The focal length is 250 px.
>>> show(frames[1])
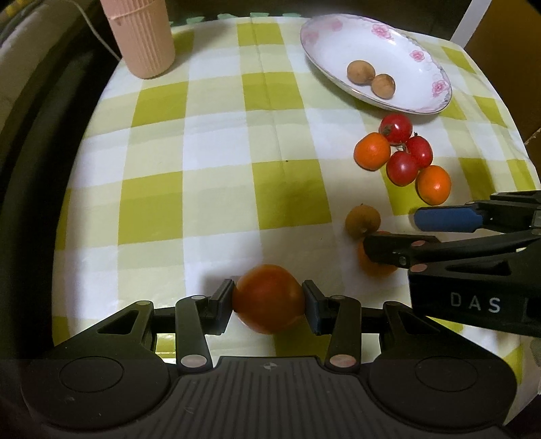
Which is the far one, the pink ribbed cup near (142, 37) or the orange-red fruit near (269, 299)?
pink ribbed cup

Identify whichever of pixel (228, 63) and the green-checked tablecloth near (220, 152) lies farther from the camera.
pixel (228, 63)

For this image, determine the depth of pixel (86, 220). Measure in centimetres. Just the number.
17.1

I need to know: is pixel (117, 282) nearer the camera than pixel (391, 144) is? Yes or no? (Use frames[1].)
yes

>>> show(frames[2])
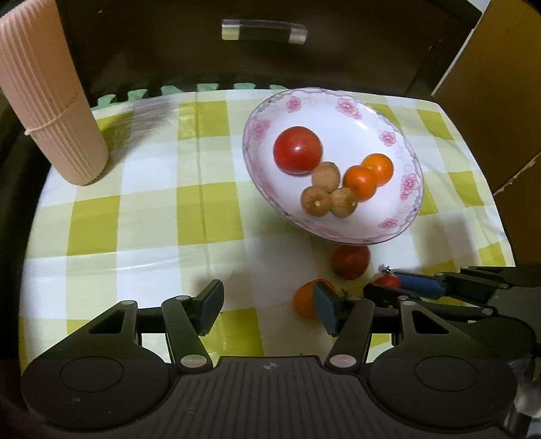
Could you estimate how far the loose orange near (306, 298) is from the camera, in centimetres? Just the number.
17.5

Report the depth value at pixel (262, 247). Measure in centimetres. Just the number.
20.8

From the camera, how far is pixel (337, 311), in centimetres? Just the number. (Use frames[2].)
9.9

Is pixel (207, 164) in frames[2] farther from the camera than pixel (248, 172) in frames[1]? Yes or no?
yes

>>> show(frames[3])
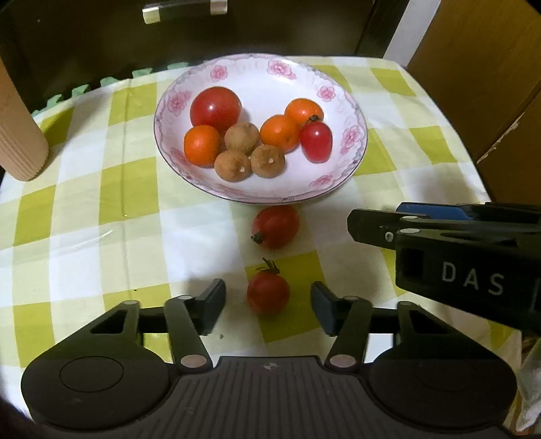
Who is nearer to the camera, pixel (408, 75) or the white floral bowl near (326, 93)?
white floral bowl near (326, 93)

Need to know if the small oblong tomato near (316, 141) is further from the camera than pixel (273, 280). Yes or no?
yes

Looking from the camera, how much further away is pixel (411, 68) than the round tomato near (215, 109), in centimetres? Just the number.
49.1

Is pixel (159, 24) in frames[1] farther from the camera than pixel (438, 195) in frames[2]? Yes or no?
no

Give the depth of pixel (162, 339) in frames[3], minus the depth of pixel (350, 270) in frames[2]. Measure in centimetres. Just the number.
-4.5

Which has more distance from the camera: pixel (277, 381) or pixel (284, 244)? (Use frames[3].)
pixel (284, 244)

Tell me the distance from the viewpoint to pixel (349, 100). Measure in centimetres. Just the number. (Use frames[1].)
22.3

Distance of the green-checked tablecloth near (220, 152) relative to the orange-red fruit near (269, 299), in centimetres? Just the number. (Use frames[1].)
12.9

